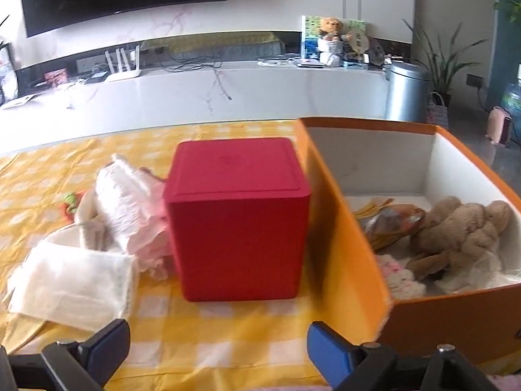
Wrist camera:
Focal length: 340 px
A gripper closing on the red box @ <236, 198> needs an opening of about 11.1cm.
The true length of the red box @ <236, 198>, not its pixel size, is 15.9cm.
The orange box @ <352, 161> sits 42.5cm from the camera.
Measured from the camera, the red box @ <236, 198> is 25.8cm away.
